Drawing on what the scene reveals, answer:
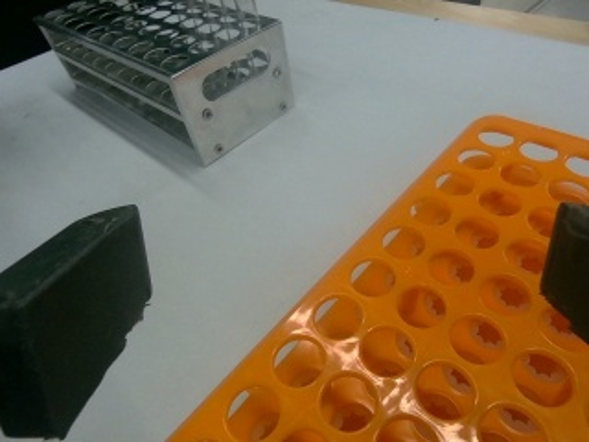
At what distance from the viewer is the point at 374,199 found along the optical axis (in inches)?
10.19

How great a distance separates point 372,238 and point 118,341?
0.119m

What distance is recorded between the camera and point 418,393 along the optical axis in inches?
5.11

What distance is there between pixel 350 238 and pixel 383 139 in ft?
0.330

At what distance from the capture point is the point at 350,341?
14.4cm

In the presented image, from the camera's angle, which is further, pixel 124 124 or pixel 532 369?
pixel 124 124

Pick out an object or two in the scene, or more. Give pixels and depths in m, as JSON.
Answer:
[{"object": "orange rack", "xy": [442, 314], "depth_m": 0.151}, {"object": "metal rack", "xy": [203, 65], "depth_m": 0.272}]

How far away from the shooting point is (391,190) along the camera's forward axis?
262mm

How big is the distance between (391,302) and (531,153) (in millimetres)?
128

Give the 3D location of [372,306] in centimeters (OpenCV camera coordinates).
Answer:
(3.0, 3.3, 15.2)

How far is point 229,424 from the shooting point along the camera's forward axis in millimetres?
134

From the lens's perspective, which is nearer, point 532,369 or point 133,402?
point 532,369

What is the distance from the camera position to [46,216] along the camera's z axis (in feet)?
0.995

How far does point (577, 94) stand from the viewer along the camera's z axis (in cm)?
29.9

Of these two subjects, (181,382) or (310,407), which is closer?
(310,407)

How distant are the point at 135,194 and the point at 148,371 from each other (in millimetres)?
144

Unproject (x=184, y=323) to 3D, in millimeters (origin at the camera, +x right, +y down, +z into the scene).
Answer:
(-59, 55, 220)

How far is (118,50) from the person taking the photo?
304 millimetres
